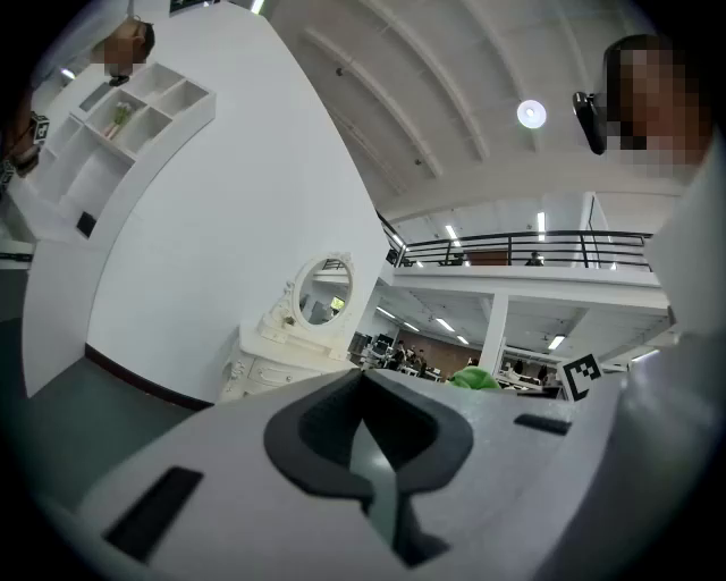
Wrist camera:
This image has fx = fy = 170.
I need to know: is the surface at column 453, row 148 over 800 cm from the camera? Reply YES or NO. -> NO
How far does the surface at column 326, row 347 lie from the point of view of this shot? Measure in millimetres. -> 1368 mm
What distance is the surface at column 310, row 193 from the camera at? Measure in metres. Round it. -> 1.25 m
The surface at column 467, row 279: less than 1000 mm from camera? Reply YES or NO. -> NO
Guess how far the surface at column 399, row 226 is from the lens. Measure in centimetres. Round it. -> 561 cm
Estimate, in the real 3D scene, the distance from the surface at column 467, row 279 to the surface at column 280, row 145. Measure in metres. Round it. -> 3.37 m
